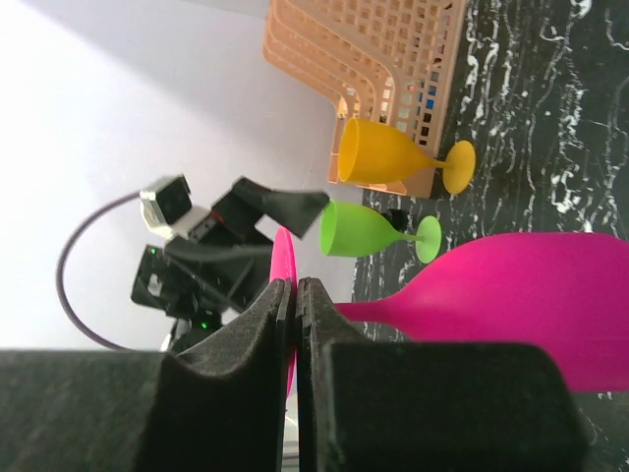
In the real scene, pixel [174, 166] and pixel [367, 88] are separated by 45.0 cm, point to point.
In the real scene, pixel [315, 200] and pixel [177, 137] are separated by 58.0 cm, point to point.
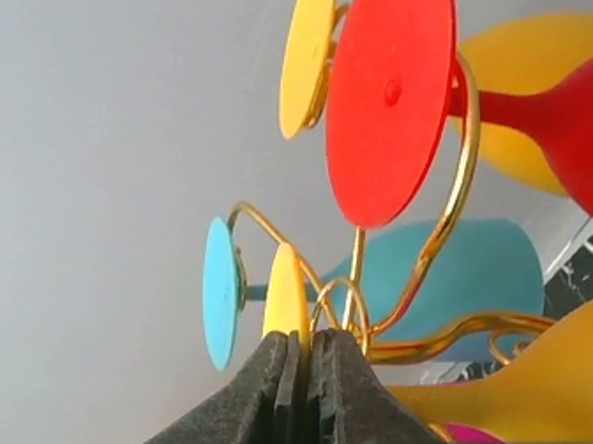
In the real scene, pixel [327, 244] and pixel [325, 11] are separated by 36.4 cm, point to point.
In the real scene, pixel [332, 30] and pixel [135, 192] are separated by 32.2 cm, point to point.
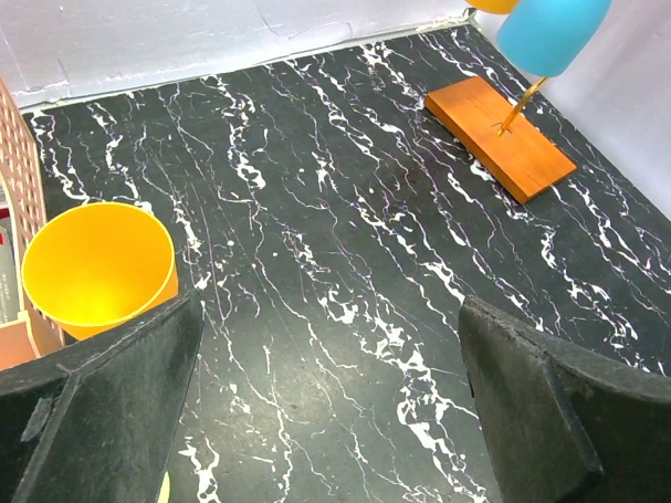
In the real scene, pixel [513, 121] and pixel [407, 105] are separated by 16.1 cm, point to point.
In the real scene, pixel [391, 321] and pixel [161, 397] are separated by 36.4 cm, point to point.
